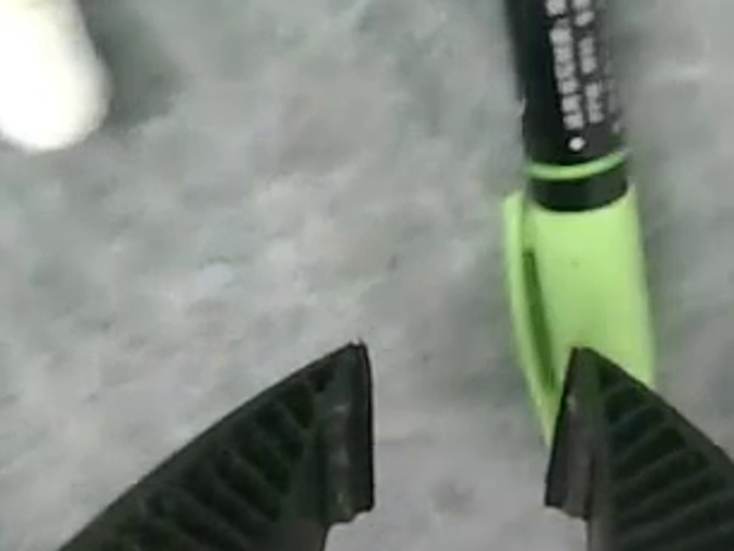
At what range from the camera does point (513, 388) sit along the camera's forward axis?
13.8 cm

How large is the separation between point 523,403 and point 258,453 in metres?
0.040

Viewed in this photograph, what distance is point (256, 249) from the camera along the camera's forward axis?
0.132 meters

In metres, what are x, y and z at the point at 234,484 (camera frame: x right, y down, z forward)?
(-0.013, 0.021, 0.110)

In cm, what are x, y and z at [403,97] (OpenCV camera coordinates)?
(0.4, -2.0, 12.3)

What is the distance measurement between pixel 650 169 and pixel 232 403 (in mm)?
61

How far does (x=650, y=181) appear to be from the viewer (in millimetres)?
125

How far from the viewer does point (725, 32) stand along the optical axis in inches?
4.59

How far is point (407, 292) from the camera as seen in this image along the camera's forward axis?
134 millimetres

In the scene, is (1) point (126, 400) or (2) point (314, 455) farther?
(1) point (126, 400)

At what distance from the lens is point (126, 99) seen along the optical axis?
12.5 centimetres

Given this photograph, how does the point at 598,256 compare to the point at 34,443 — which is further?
the point at 34,443

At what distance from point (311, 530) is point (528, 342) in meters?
0.035

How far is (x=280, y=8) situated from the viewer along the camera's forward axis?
11.9cm

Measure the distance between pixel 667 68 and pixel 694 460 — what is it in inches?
1.71

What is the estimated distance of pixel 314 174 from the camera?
12.8 centimetres

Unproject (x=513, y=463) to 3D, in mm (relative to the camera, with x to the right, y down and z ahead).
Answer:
(19, 25, 143)

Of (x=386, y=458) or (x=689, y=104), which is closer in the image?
(x=689, y=104)

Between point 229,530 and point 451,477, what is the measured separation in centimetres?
4.7

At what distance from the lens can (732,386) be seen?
0.136 metres

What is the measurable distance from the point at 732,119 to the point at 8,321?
0.091 m
